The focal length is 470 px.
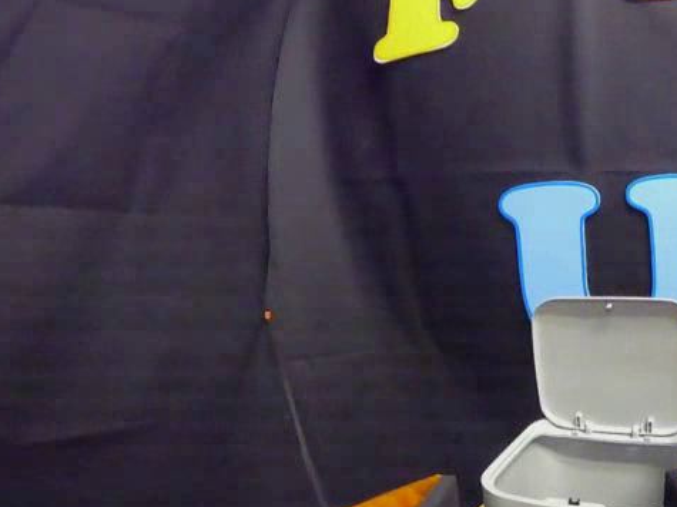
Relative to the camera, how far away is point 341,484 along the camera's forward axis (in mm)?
861

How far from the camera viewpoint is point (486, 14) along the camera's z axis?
69.8 centimetres

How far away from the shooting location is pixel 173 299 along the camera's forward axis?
0.778 meters

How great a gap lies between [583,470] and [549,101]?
2.083 feet

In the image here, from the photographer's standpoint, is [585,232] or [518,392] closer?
[585,232]

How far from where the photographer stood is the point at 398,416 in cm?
91.0

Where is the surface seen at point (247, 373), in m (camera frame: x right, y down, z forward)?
(-0.190, 0.244, 0.839)

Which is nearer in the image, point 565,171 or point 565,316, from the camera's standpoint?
point 565,316

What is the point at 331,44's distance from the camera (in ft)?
3.053

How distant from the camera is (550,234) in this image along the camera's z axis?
25.27 inches

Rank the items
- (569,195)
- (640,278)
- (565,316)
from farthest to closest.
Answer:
(569,195)
(640,278)
(565,316)

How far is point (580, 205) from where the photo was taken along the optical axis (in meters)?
0.601

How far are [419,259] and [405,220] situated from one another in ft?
0.291

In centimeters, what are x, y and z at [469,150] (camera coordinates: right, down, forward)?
(21.3, -20.0, 73.5)

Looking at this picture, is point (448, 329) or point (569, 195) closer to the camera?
point (569, 195)

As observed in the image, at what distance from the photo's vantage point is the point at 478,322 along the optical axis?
76.2cm

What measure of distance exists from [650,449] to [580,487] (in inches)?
5.51

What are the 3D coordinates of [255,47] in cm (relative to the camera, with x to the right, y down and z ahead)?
(-23.4, -49.3, 92.7)

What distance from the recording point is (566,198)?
2.026 ft

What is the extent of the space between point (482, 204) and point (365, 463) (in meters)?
0.641

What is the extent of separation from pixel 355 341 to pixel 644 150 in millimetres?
660

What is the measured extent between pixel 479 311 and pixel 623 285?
10.30 inches

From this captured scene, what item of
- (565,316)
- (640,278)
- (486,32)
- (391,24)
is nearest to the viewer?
(565,316)
